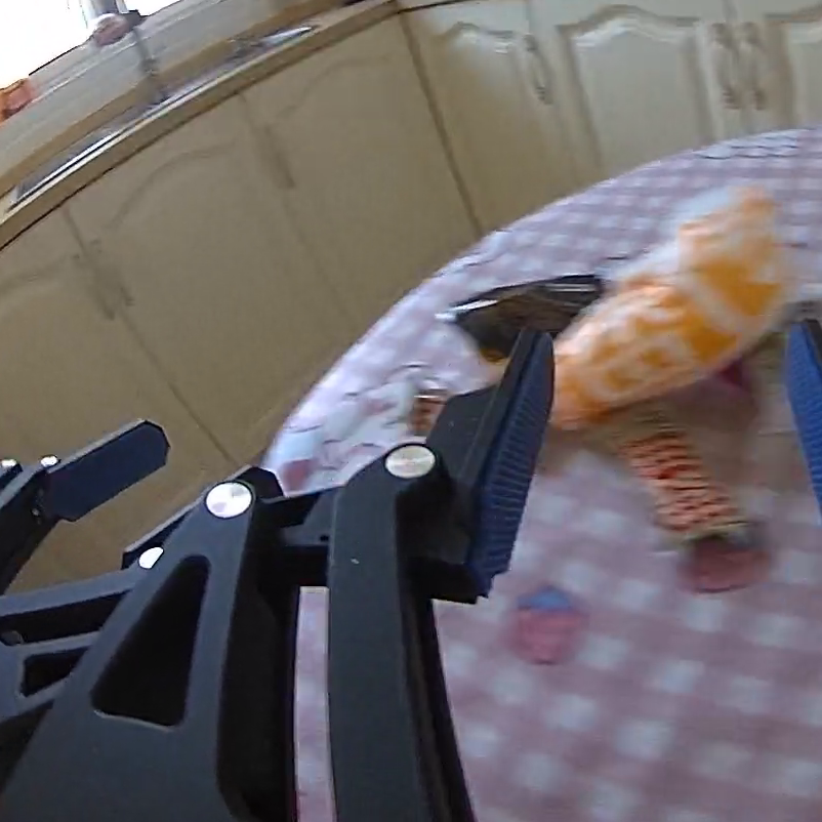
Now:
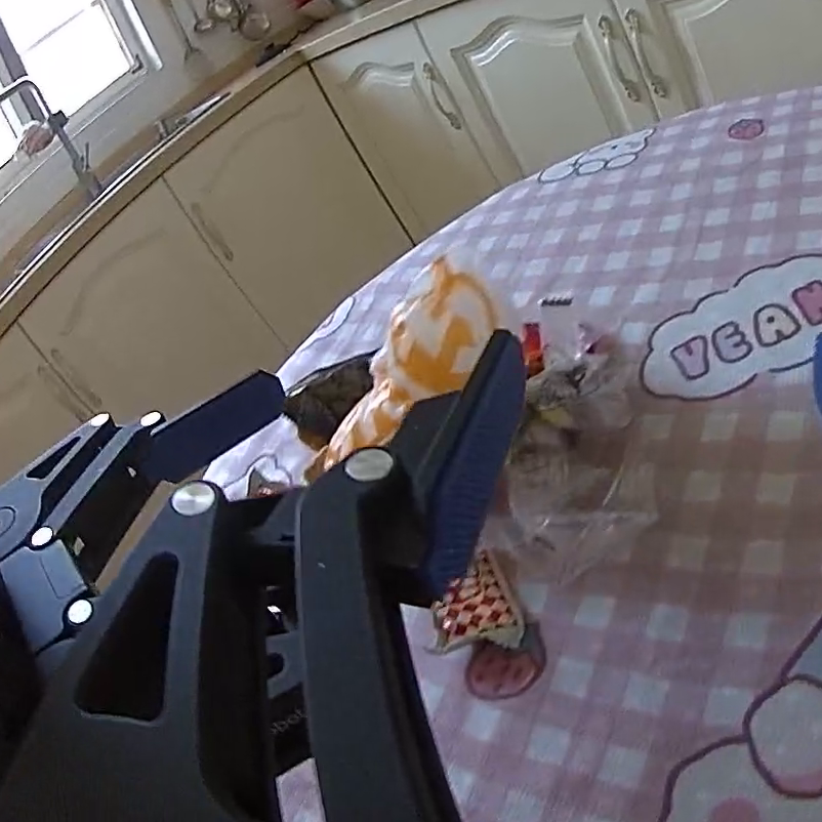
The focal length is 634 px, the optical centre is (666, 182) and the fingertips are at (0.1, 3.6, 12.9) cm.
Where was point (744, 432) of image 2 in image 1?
out of view
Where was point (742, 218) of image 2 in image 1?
out of view
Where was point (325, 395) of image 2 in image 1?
[512, 310]
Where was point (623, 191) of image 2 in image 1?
[792, 176]
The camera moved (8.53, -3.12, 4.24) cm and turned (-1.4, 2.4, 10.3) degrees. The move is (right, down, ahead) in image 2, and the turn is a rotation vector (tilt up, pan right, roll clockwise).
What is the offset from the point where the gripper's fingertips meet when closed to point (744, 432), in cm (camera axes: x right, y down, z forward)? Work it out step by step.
Same point in image 1: out of view, so can't triangulate
Depth by eye ≈ 20.4 cm
Right of the camera ≈ 2.7 cm
Down from the camera ≈ 8.5 cm
From the fingertips = (right, down, depth) − fingertips = (2.7, 8.5, 20.4) − (0.1, 3.6, 12.9) = (2.6, 4.9, 7.5) cm
Between the fingers? no
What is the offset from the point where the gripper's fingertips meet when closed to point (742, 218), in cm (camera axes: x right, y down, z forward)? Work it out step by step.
Same point in image 1: out of view, so can't triangulate
Depth by eye ≈ 30.4 cm
Right of the camera = (x − centre x) × depth / focal length = (742 − 666) × 30.4 / 634 = 3.6 cm
Down from the camera = (y − centre y) × depth / focal length = (218 − 182) × 30.4 / 634 = 1.7 cm
From the fingertips = (right, down, depth) − fingertips = (3.6, 1.7, 30.4) − (0.1, 3.6, 12.9) = (3.5, -1.9, 17.5) cm
Between the fingers? no
